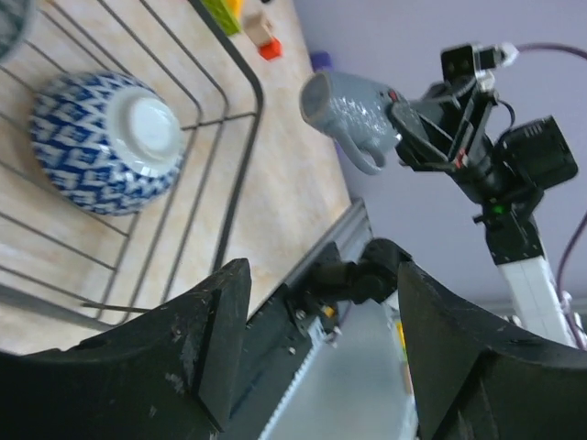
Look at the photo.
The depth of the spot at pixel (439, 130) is 375 millimeters.
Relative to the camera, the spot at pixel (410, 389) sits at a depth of 996 millimeters.
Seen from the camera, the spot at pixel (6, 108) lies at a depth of 291 millimeters.
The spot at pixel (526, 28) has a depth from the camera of 638 millimeters.
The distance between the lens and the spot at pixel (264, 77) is 610 millimeters.
